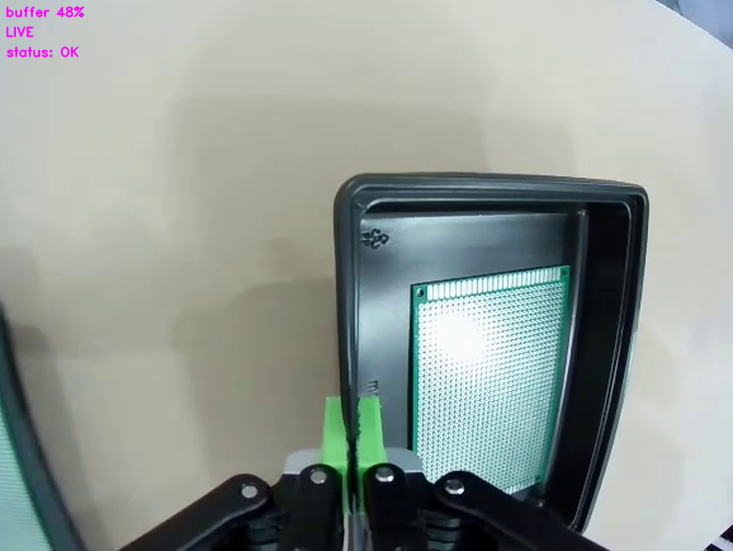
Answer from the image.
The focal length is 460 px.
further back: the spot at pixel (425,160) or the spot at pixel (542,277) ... The spot at pixel (425,160).
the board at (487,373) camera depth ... 17.4 cm.
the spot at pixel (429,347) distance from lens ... 16.4 cm.
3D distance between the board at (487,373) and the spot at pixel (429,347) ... 3.0 cm.
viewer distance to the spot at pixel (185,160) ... 17.4 cm.
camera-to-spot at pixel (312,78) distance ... 18.6 cm.
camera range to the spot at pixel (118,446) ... 17.9 cm.
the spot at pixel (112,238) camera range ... 16.8 cm.
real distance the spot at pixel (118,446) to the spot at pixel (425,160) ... 19.5 cm.
